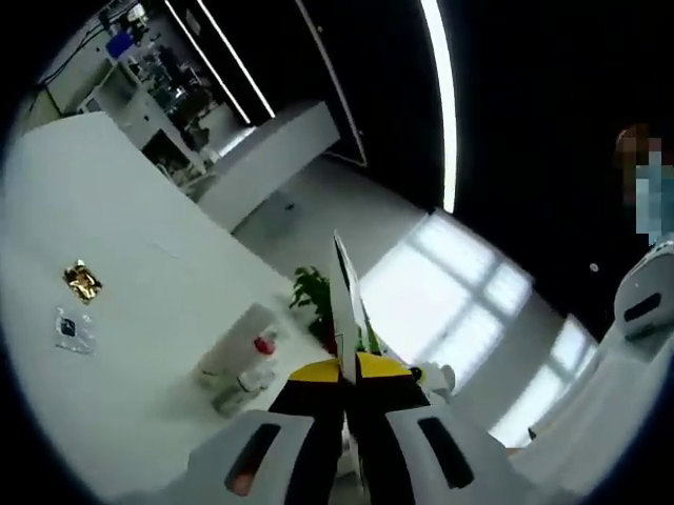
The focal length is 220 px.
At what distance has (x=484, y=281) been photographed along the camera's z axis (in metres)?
2.285

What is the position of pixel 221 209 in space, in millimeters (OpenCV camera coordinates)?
(-1650, -582, 2717)

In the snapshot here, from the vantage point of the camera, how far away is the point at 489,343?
193.3cm

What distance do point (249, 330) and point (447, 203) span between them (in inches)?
105.87

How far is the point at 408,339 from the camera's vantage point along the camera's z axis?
7.444ft

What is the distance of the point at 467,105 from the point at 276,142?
2.368m

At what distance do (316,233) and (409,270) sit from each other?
1444 millimetres

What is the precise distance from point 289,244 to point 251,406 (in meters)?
3.077

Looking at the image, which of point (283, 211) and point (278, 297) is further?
point (283, 211)

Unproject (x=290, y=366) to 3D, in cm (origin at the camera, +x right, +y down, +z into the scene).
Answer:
(-15.5, 34.5, 59.7)

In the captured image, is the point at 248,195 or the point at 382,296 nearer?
the point at 382,296

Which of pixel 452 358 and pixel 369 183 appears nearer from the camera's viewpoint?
pixel 452 358

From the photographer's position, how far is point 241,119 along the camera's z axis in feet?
15.749

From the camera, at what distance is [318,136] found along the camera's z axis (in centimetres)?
297.4

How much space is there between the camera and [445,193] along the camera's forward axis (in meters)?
2.315

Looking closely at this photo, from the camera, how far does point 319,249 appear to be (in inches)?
123.18

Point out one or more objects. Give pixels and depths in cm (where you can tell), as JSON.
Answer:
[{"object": "white table", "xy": [126, 347]}, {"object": "small packet", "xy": [81, 280]}, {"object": "storage tray", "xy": [234, 339], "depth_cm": 26.8}, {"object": "plant", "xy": [314, 295], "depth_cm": 104.8}]

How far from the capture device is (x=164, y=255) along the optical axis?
43.7cm
